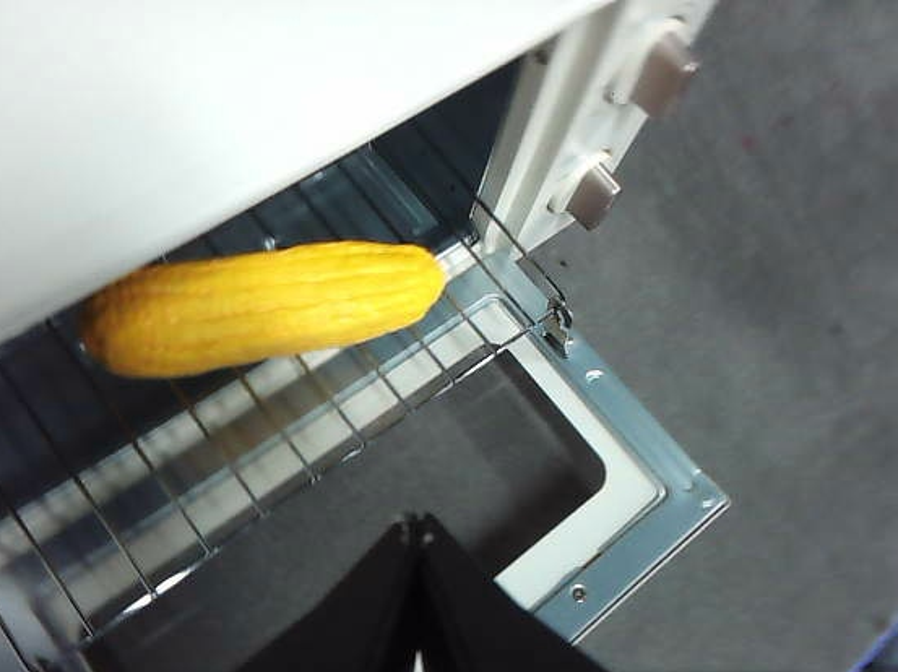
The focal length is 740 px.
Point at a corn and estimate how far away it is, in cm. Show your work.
Location: (203, 315)
Endpoints: (82, 332), (444, 283)
Span in the image = √((444 - 82)² + (332 - 283)²) = 365 px
Actual span ≈ 13.6 cm
Distance from the camera = focal length · actual span / span in the image = 740 · 13.6 / 365 = 27.6 cm
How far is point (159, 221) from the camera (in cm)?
17.8
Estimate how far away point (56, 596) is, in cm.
32.3
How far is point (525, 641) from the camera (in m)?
0.086
